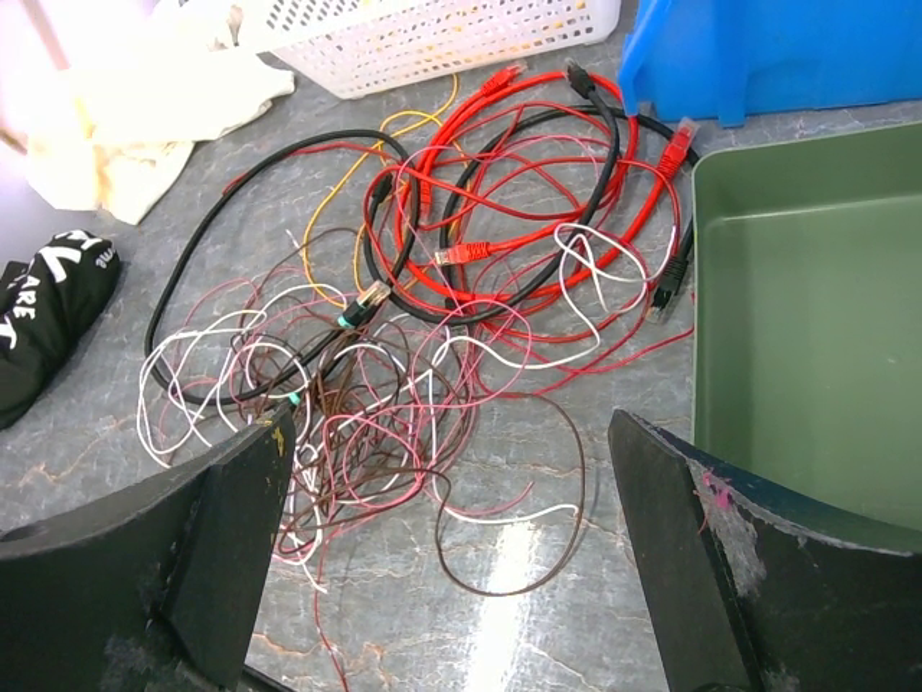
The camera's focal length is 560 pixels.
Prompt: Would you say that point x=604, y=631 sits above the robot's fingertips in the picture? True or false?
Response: False

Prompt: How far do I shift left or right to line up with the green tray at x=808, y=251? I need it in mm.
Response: 202 mm right

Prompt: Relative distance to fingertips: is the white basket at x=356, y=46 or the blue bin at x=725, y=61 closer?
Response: The blue bin

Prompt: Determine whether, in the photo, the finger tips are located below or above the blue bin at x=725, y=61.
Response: Below

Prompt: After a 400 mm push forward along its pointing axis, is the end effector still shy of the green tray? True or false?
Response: False

